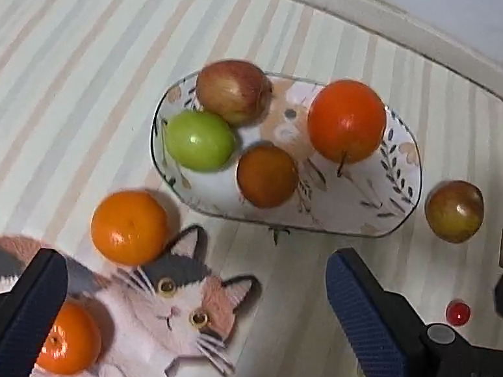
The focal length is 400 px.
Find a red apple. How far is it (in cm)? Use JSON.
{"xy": [234, 91], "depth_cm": 33.9}
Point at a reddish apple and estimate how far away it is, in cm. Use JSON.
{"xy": [455, 210], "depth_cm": 32.7}
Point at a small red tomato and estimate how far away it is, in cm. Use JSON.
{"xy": [459, 312], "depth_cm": 31.2}
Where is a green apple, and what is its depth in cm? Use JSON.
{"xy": [200, 140], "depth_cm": 32.9}
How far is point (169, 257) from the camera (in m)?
0.341
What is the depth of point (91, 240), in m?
0.341
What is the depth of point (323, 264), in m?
0.345
